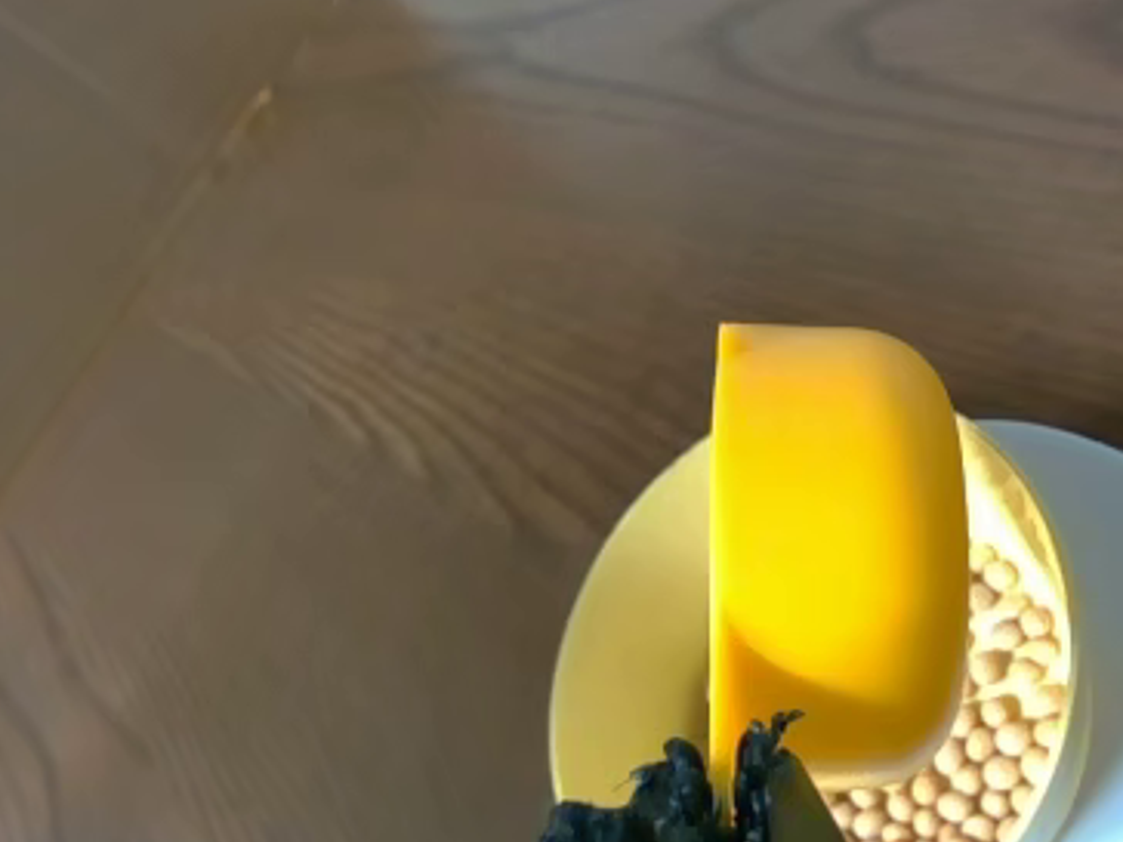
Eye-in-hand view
Which sits in front relative to the camera, the pale yellow bowl at <630, 676> or the yellow scoop at <837, 467>?
A. the yellow scoop B. the pale yellow bowl
-> A.
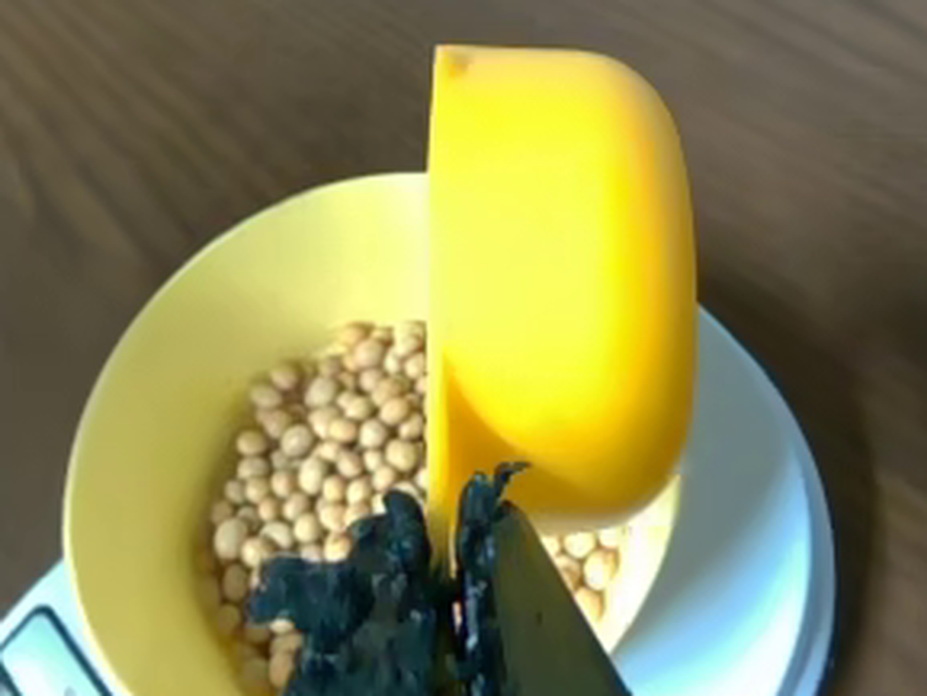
Which sits in front relative to the camera, the pale yellow bowl at <319, 264> or the yellow scoop at <562, 216>?
A. the yellow scoop B. the pale yellow bowl
-> A.
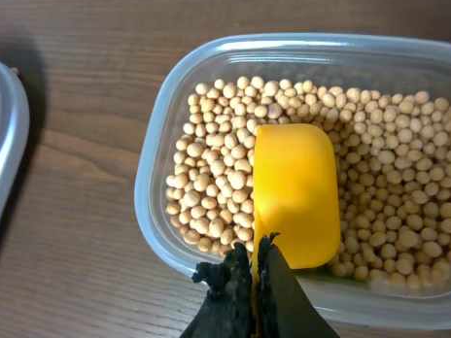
Which sits in front relative to the camera, the bowl at <393, 65> or the scoop at <295, 182>?
A. the bowl B. the scoop
-> B.
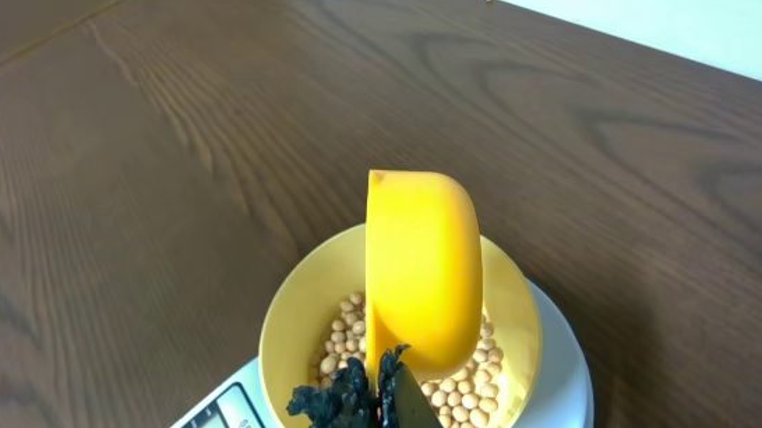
Which sits in front relative to the camera, the pale yellow bowl at <325, 278> or the yellow scoop at <424, 251>?
A. the yellow scoop B. the pale yellow bowl
-> A.
